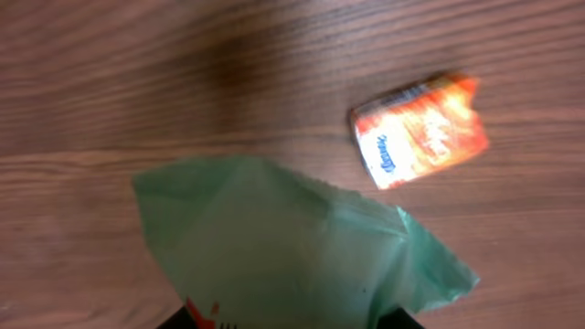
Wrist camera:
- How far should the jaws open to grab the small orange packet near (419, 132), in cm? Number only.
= 7.0
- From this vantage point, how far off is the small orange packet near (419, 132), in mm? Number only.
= 179
